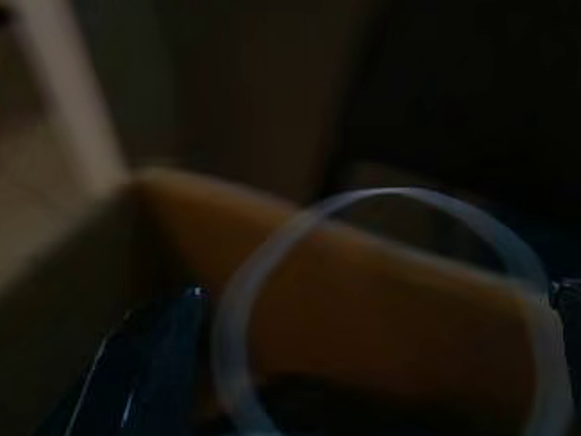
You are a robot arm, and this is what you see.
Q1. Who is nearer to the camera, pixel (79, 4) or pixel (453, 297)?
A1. Pixel (453, 297)

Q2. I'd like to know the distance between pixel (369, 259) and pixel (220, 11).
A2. 0.589 m

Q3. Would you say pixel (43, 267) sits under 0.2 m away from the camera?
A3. No

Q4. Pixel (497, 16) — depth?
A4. 0.351 m

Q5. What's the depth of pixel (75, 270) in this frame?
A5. 0.416 m

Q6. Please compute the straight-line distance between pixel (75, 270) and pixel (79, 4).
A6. 0.554 m

